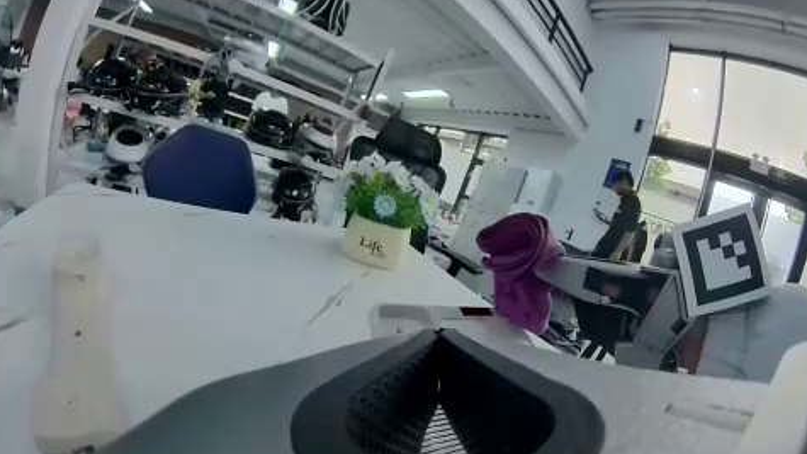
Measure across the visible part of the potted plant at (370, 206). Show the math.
Actual size ≈ 14.2 cm
Edge pixels: (343, 188), (410, 234)
Apparent size = sqrt((410 - 343)^2 + (234 - 188)^2) = 81 px
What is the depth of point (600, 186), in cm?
334.5
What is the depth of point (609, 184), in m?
3.272
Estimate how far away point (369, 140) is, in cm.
112.0
